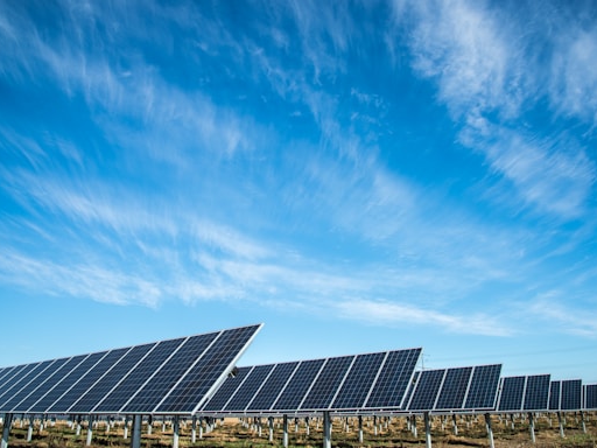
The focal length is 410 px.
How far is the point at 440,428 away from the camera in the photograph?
2317 inches

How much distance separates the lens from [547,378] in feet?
142

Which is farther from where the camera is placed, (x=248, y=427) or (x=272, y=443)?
(x=248, y=427)

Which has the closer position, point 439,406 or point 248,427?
point 439,406

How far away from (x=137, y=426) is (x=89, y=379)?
864 cm

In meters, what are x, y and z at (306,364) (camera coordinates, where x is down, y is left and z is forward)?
(11.09, -0.62, 32.31)

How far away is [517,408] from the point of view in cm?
3660

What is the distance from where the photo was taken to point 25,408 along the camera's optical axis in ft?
78.1

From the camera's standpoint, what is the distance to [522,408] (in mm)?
36581

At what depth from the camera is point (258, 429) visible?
2030 inches

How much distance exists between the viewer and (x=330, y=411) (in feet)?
75.2

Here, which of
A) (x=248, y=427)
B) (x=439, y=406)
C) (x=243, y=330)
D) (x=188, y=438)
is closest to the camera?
(x=243, y=330)

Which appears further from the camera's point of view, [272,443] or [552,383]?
[552,383]

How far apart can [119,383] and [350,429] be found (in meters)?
45.2

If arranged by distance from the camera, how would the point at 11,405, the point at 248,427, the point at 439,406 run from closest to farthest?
1. the point at 11,405
2. the point at 439,406
3. the point at 248,427

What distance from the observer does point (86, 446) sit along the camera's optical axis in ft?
95.6

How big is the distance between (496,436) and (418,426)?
2275 centimetres

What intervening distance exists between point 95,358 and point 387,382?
64.4 feet

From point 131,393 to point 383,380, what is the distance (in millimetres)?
13809

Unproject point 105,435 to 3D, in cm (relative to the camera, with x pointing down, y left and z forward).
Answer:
(2269, 2052, 4473)

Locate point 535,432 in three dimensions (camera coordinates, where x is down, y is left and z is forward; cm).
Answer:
(2548, -2890, 4926)

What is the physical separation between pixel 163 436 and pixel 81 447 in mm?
17638

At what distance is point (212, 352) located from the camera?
63.8ft
